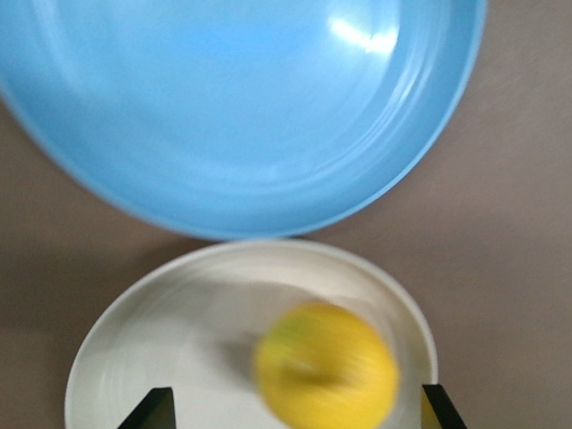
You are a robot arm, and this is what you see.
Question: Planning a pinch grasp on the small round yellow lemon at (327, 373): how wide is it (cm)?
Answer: 7.9 cm

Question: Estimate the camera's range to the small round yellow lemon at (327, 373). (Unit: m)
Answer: 0.209 m

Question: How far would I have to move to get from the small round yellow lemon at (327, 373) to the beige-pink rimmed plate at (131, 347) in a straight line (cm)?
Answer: 11.1 cm

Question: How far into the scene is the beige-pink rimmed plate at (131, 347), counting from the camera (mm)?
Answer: 231 mm

